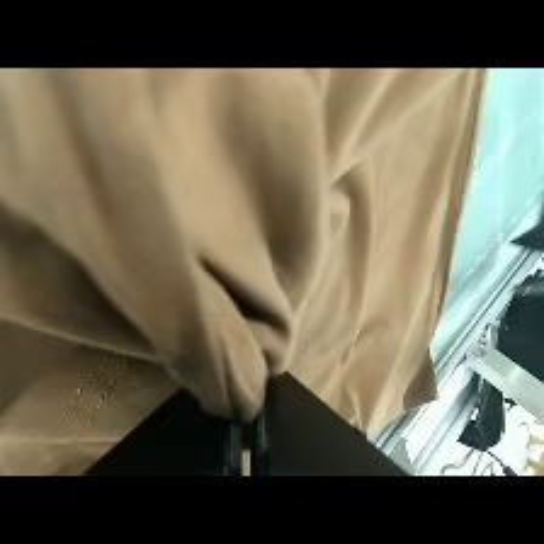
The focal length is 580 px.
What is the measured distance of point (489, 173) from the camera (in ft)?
1.61

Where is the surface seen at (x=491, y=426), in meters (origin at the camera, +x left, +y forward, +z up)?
(-0.277, 0.679, -0.169)

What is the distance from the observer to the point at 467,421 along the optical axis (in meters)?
0.68

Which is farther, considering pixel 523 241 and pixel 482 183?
pixel 523 241

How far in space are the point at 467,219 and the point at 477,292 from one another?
110 millimetres

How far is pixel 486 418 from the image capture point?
2.232ft

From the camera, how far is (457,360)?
1.898ft

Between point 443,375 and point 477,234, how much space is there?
14.3 centimetres

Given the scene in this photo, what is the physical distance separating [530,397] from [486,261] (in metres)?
0.13

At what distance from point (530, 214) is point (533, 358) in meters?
0.15

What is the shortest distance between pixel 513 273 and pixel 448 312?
16.0 cm

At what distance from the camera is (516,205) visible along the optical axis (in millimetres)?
569

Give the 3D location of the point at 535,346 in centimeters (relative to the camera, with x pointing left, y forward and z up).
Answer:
(-29.5, 61.1, -6.8)

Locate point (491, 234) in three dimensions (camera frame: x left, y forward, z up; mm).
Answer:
(-223, 546, 44)

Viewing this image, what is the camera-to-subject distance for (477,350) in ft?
1.94

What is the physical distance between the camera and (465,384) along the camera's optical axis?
2.072ft

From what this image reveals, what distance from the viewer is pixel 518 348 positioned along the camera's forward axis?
2.020 feet

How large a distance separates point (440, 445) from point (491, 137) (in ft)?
1.13

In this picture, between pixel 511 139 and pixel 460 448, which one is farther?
pixel 460 448

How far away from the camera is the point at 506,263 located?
1.998ft
